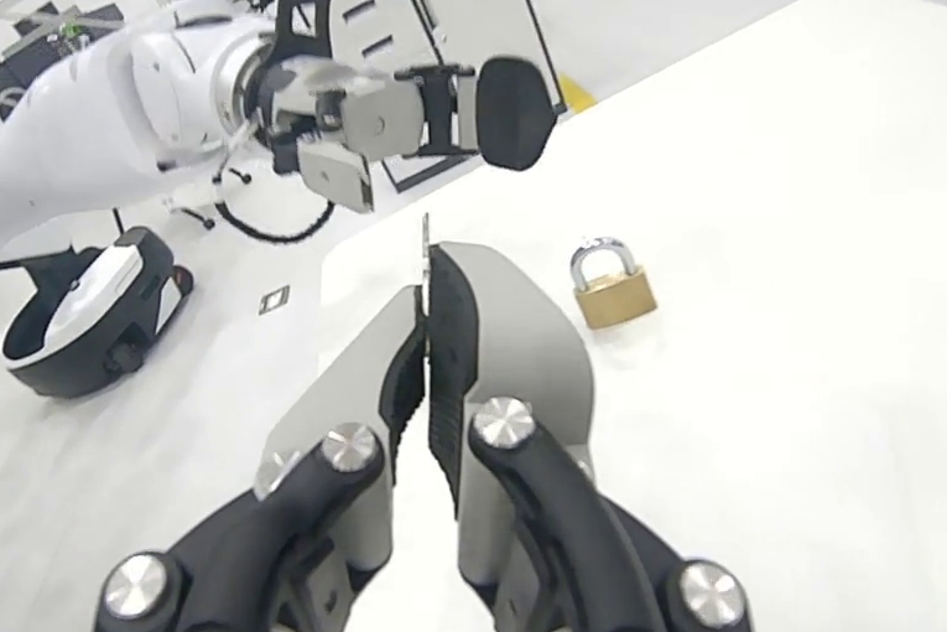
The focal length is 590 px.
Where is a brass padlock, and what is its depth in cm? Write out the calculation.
Location: (617, 298)
Edge pixels: (576, 295), (643, 269)
Size in pixels = √((643 - 576)² + (295 - 269)²) = 72 px
Real size ≈ 4.2 cm
Depth = focal length × real size / size in pixels = 590 × 4.2 / 72 = 34.4 cm
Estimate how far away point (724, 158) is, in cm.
44.2
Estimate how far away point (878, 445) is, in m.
0.243
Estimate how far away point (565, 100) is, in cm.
251.4
